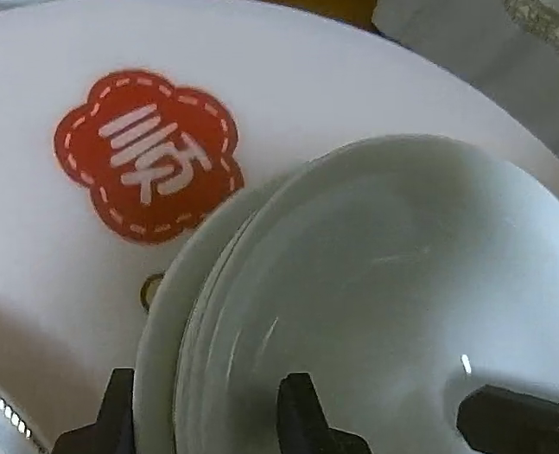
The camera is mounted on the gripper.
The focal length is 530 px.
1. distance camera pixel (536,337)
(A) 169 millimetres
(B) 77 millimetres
A
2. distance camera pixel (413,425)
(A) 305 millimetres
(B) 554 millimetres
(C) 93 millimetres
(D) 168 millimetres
D
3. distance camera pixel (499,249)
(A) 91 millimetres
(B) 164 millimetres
B
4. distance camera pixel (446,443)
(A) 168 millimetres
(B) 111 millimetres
A
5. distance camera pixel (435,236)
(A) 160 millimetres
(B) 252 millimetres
A
